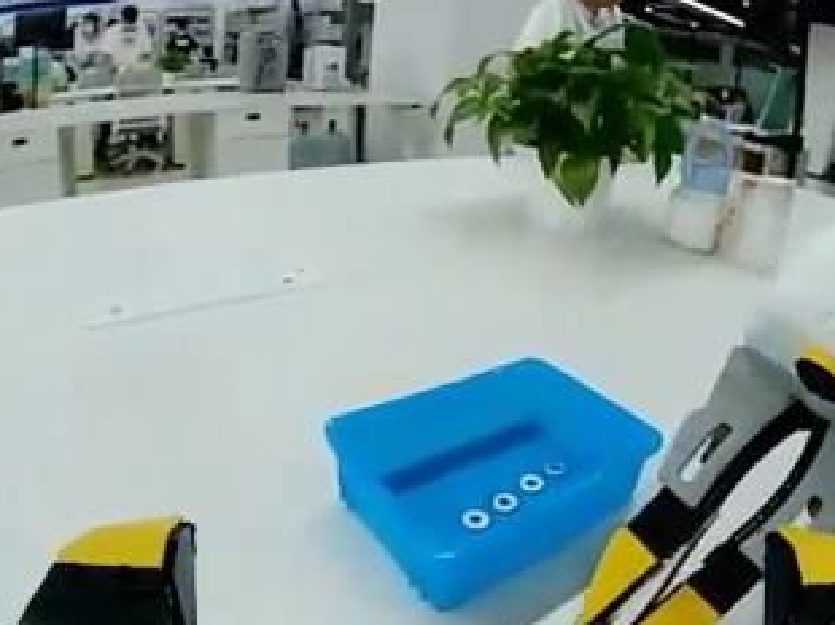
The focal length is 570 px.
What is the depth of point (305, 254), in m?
0.693
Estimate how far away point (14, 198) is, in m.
1.829
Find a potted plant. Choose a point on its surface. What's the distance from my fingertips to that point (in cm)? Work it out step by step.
Where the fingertips would meet: at (502, 521), depth ≈ 11.6 cm
Potted plant: at (596, 103), depth ≈ 73.4 cm
Ahead = object depth − fingertip depth = 73.4 − 11.6 = 61.8 cm
Right of the fingertips ≈ 14.4 cm
Down from the fingertips ≈ -26.4 cm
Total distance = √(ahead² + right² + down²) = √(61.8² + 14.4² + (-26.4)²) = 68.7 cm
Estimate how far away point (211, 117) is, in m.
2.473
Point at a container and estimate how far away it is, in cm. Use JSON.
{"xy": [475, 475], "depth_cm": 34.6}
